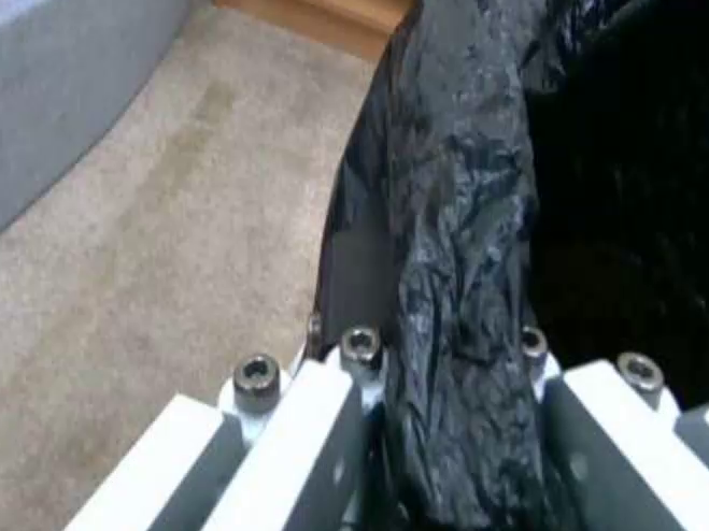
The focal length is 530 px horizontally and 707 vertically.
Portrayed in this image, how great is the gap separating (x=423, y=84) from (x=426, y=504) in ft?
0.217

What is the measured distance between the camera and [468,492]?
0.277ft

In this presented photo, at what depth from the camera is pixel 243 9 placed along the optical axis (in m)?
0.958

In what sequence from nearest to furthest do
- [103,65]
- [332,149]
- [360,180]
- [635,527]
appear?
1. [635,527]
2. [360,180]
3. [103,65]
4. [332,149]

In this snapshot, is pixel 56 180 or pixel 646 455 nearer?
pixel 646 455

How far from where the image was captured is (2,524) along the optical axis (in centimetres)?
41.9

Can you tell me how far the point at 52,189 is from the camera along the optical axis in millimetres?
617

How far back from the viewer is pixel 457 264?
9.7cm

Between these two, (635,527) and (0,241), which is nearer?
(635,527)

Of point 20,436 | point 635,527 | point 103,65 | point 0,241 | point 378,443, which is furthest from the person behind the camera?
point 103,65

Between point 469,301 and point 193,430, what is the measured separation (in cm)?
5.0

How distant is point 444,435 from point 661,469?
0.102ft

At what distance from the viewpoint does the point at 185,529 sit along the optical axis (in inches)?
3.08

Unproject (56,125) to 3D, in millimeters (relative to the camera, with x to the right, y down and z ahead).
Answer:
(-336, -119, 593)

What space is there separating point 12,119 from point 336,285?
550 mm

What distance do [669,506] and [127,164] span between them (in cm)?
69.6

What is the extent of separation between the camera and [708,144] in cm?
18.3

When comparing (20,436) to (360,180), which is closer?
(360,180)

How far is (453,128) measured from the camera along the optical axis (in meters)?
0.107

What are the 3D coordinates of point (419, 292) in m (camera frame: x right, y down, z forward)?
(0.012, 0.004, 0.095)

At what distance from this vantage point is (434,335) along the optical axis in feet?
0.305

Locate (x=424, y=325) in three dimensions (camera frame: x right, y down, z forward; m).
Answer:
(0.013, 0.008, 0.094)

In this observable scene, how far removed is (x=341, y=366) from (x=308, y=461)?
2.7 cm
